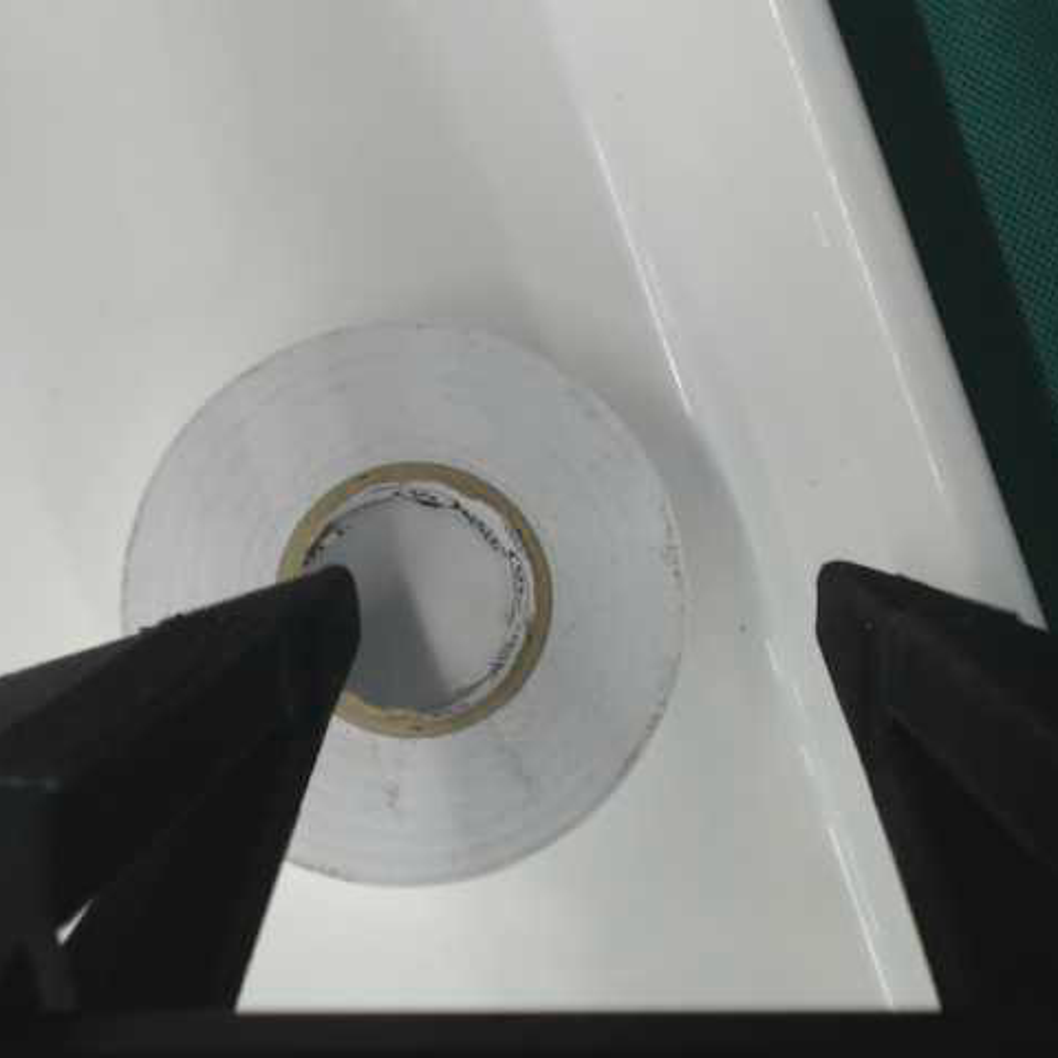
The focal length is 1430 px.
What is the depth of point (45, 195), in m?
0.211
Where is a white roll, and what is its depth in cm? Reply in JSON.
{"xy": [492, 508], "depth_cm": 20.0}
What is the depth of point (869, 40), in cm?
23.7
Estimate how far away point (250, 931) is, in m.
0.125
